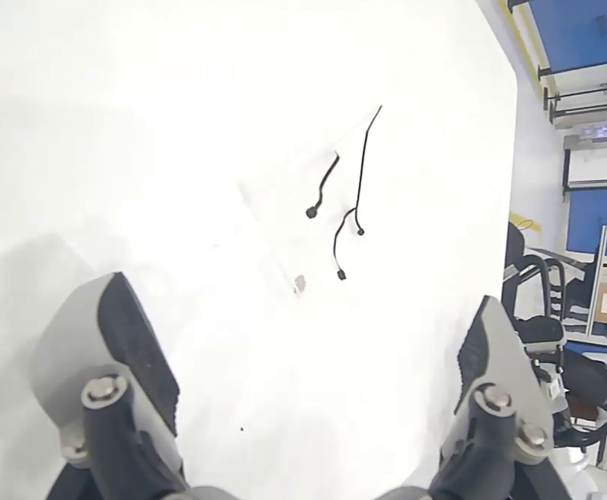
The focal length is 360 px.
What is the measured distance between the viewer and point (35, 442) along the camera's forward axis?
0.415ft

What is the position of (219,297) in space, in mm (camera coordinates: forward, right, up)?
(192, -45, -26)

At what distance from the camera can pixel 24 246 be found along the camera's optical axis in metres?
0.127

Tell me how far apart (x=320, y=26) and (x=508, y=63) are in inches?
20.23

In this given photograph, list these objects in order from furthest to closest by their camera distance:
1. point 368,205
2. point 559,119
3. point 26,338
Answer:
point 559,119 > point 368,205 > point 26,338

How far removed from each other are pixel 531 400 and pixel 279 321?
161 mm

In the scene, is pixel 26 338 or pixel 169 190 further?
pixel 169 190

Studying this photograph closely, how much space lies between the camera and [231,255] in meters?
0.198

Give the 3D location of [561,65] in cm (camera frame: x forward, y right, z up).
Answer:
(349.5, 253.2, 183.0)

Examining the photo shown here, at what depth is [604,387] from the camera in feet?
3.737

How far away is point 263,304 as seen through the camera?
21.6 centimetres

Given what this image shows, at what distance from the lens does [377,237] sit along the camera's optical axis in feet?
1.027

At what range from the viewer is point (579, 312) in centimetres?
201.2

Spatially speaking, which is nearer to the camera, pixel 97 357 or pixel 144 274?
pixel 97 357

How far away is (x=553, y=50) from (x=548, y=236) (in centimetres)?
194.6

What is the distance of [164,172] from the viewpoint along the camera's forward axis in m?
0.168

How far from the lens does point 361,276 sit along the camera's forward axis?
11.71 inches

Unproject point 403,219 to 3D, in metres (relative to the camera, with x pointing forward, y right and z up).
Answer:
(0.347, 0.096, 0.030)

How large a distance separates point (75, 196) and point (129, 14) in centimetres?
8.1

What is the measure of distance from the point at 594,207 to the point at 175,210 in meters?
5.686

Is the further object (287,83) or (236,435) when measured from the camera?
(287,83)

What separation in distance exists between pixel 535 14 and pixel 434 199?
3582 millimetres

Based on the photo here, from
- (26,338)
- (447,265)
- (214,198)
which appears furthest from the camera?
(447,265)
